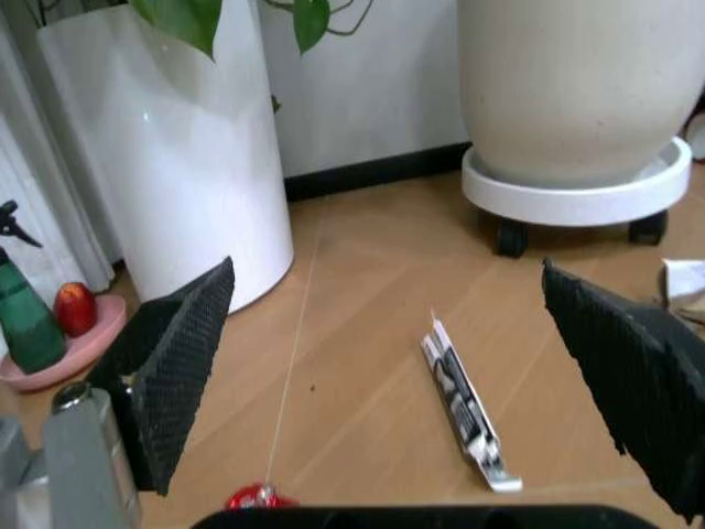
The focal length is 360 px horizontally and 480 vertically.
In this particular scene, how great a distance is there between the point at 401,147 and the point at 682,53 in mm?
669

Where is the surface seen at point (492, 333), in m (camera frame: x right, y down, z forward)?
(0.222, 0.075, 0.550)

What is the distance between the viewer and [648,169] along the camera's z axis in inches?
23.60

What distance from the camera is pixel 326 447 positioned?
1.478 feet

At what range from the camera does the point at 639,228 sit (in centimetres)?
63.1

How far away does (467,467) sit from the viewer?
400 mm

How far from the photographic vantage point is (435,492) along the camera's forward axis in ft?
1.26

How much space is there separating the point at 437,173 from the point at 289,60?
1.658 feet

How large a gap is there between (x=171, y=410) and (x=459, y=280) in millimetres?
636

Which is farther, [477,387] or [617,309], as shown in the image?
[477,387]

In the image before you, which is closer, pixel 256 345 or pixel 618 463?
pixel 618 463

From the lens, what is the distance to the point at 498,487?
0.37 m

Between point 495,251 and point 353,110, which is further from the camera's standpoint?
point 353,110

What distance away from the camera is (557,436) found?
1.333ft

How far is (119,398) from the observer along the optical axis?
0.07 metres

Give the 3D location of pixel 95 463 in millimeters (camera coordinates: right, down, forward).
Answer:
(-42, 24, 59)

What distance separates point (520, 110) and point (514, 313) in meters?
0.26

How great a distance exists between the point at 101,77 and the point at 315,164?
62.7 centimetres

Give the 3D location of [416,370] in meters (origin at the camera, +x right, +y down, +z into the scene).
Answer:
(0.099, 0.111, 0.520)

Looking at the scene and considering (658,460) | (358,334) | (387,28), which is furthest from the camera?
(387,28)

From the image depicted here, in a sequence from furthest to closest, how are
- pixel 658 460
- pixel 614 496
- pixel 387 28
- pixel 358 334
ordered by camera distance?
pixel 387 28, pixel 358 334, pixel 614 496, pixel 658 460

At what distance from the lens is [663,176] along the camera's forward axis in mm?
581

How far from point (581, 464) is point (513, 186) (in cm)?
38.4
